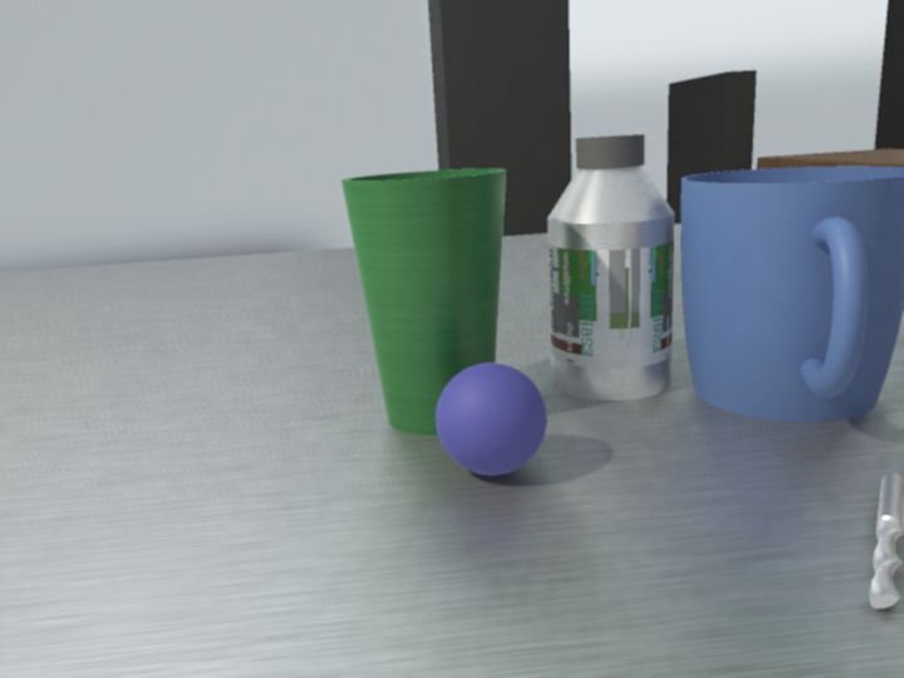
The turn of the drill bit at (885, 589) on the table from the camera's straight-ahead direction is 32°.
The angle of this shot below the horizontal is 15°.
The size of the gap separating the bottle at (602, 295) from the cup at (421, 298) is 3.0 centimetres.
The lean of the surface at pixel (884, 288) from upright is 3°.
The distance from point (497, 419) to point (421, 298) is 6.3 centimetres.
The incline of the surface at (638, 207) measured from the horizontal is 56°.
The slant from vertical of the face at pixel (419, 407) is 6°.
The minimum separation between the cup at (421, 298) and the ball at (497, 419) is 1.6 centimetres.
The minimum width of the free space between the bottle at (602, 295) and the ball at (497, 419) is 6.2 centimetres.
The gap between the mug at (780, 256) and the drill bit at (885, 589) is 3.3 centimetres.
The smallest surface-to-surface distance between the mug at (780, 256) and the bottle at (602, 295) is 0.3 centimetres.
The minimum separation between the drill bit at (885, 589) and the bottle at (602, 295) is 10.9 centimetres.
